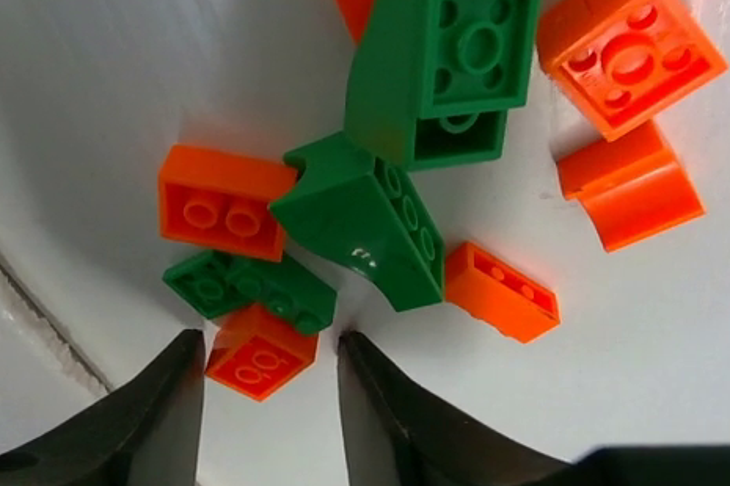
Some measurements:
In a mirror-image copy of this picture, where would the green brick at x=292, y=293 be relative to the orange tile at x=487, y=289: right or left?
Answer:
Right.
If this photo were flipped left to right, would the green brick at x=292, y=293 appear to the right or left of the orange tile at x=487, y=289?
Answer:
Right.
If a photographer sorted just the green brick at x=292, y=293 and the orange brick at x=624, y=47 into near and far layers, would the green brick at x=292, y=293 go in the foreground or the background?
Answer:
The background.
